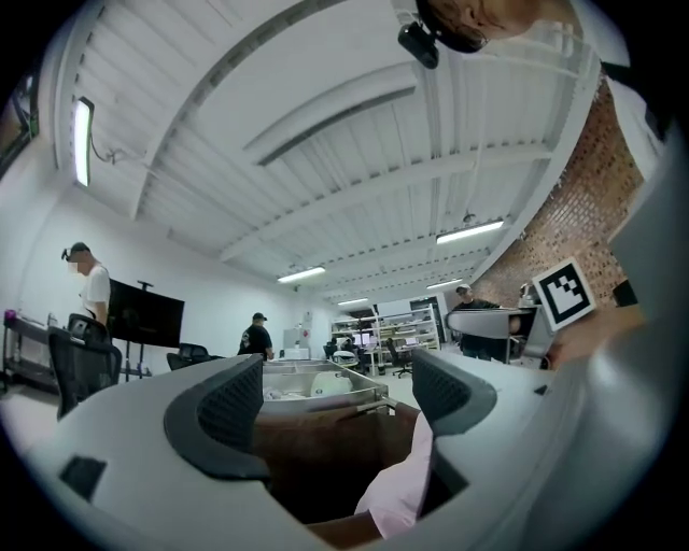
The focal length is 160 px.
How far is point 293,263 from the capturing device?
11.851ft

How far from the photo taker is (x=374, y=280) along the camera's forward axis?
184.65 inches

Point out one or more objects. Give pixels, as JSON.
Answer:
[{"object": "brown bag", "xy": [317, 452]}, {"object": "pink cloth", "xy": [399, 488]}]

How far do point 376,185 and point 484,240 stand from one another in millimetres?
3321

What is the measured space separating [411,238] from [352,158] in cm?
202.4

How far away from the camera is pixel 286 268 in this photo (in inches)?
150.99

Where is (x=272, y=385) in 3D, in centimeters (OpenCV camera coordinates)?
(-29.6, 48.4, 58.3)

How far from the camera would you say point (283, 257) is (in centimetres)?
335.2

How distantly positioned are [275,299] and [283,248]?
1.715 meters

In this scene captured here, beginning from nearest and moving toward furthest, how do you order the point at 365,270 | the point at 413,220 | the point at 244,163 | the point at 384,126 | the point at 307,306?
1. the point at 384,126
2. the point at 244,163
3. the point at 413,220
4. the point at 365,270
5. the point at 307,306

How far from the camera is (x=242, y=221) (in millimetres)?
2203

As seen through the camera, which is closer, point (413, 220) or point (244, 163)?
point (244, 163)

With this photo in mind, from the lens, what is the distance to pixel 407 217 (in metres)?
2.441

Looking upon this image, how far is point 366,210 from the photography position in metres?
2.266

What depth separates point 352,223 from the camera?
2.519 metres

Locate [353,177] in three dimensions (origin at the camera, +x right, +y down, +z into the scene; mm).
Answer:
(140, -1137, 1733)

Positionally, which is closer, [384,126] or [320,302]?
[384,126]

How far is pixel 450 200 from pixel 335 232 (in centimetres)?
192.0
